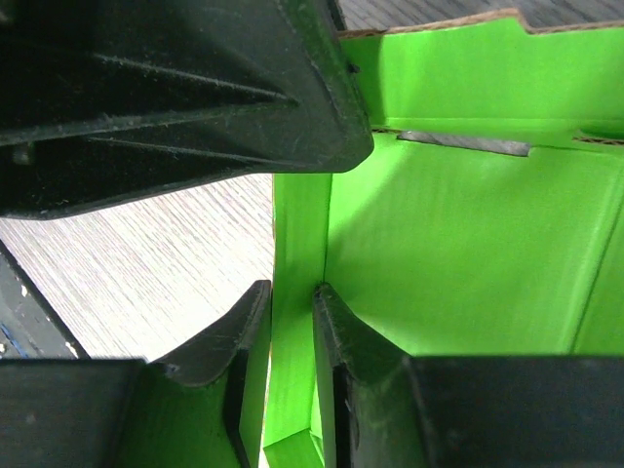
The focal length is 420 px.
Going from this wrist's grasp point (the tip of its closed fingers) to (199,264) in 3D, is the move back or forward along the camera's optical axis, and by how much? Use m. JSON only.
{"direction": "forward", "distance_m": 0.034}

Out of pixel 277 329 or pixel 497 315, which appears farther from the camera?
pixel 277 329

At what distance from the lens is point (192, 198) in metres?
0.174

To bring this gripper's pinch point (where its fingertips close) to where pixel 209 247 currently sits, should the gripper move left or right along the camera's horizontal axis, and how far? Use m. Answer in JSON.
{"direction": "left", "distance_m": 0.036}

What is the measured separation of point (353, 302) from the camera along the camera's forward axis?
144mm

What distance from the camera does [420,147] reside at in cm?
11.9

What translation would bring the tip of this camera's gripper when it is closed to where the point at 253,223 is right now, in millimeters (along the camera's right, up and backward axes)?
(-14, 24, -11)

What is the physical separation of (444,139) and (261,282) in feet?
0.236

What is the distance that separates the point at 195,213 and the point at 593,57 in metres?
0.143

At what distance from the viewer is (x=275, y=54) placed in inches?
2.57

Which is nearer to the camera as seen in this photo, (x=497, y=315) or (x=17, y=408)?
(x=17, y=408)

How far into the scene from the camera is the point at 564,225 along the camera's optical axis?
4.08 inches

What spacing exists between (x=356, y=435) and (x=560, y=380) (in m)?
0.031

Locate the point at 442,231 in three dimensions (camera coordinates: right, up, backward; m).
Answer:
(0.037, 0.001, -0.122)

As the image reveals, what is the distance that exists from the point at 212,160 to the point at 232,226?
3.18 inches

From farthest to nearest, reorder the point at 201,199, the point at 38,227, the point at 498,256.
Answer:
the point at 38,227
the point at 201,199
the point at 498,256

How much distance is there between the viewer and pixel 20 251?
0.893 feet

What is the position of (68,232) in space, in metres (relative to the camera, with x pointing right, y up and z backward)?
(-0.138, 0.001, -0.233)

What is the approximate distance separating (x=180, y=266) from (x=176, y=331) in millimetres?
38

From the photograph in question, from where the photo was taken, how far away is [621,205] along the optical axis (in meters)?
0.096

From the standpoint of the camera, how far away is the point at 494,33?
0.073 meters

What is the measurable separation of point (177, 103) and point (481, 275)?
0.302 ft

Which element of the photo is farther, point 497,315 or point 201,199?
point 201,199

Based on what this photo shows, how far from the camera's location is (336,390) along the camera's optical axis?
0.069m

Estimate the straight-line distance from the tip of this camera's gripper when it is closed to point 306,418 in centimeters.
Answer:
5.4

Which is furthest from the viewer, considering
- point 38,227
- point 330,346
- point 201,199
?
point 38,227

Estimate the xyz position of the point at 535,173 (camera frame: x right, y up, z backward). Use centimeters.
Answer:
(5.4, 1.5, -10.4)
